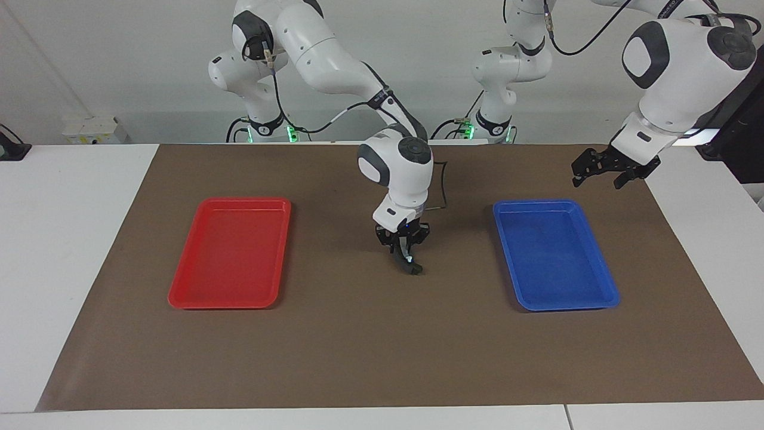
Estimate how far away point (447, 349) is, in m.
0.86
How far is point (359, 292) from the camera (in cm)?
93.3
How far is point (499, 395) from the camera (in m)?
0.80
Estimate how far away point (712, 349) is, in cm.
87.0
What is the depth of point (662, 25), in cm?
56.5
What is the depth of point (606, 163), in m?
0.71
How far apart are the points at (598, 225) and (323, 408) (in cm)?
89.1
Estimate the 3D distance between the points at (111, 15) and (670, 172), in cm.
215.2
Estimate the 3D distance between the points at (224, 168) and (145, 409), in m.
0.68
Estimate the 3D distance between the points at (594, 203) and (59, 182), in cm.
162.6
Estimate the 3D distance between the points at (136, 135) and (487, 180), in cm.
185.6
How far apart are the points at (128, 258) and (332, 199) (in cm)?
56.2
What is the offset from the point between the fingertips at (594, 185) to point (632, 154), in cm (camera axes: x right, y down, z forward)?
-5.0, -3.5, -19.2
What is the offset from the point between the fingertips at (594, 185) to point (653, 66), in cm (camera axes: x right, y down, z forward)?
-4.0, -16.6, -22.5
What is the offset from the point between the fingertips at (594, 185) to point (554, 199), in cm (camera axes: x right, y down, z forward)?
4.7, 1.9, 28.8
